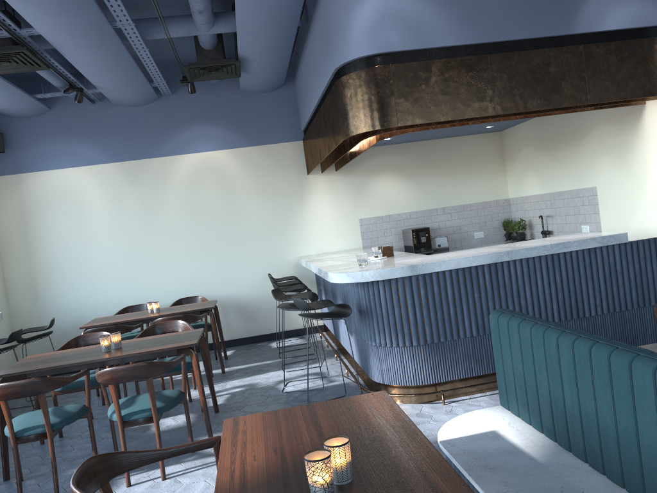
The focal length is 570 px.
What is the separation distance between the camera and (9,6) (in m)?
5.28

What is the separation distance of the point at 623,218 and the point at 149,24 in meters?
5.17

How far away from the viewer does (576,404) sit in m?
2.20

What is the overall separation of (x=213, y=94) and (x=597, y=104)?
15.8ft

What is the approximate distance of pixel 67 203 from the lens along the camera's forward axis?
7472mm

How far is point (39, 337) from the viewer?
6.39 metres

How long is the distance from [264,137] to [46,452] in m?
4.74

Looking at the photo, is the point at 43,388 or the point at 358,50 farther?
the point at 358,50

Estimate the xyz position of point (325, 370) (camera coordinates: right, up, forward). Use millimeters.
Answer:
(-30, -1282, 5878)

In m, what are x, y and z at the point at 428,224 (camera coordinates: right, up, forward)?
(1.44, 0.32, 8.16)

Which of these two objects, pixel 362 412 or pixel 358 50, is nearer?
pixel 362 412

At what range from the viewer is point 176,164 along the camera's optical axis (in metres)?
7.65

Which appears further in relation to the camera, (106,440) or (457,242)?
(457,242)

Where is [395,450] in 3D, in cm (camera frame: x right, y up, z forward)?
(22, -66, 184)

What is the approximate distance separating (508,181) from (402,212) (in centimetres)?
164

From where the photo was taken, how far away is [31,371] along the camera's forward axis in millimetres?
4082

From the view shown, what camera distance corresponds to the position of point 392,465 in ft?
5.68

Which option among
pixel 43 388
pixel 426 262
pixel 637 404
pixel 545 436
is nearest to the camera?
pixel 637 404

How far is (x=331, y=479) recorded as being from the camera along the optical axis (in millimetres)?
1577

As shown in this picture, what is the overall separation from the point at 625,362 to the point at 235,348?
6315mm

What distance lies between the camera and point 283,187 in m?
7.86

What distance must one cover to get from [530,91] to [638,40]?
108cm

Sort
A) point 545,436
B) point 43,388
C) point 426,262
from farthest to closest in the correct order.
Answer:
1. point 426,262
2. point 43,388
3. point 545,436
